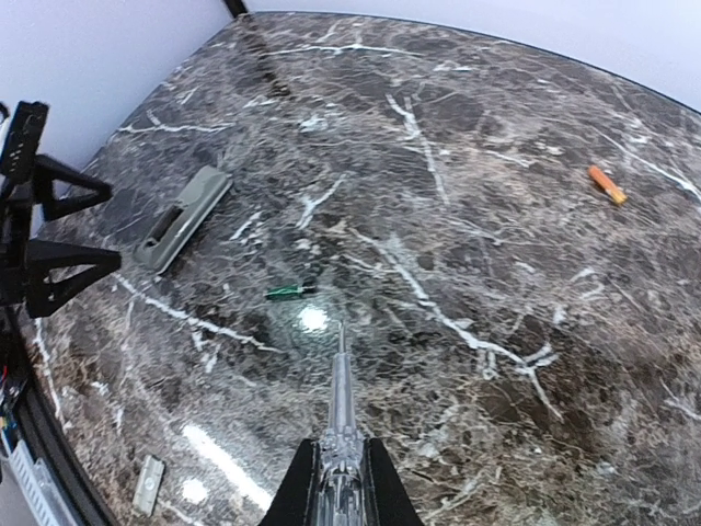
How far back from the lens is the spot at pixel (574, 130) (metres)? A rough figure will do.
About 0.31 m.
What depth would a depth sensor at the camera report for the spot at pixel (414, 309) (metres)? A rough figure will do.
About 0.28 m.
How much more distant from the viewpoint is the spot at pixel (274, 153) than the spot at pixel (541, 193) (metres)? A rough figure will do.
About 0.11 m.
Please report the distance between the lens and the spot at pixel (108, 490). [metres] A rough figure will do.
About 0.28 m.
Find the distance between the spot at pixel (240, 326) and the camera. [metres] A rough figure will do.
About 0.32 m.
what depth is the spot at pixel (439, 136) at
[metres] A rough figure will do.
About 0.35 m.
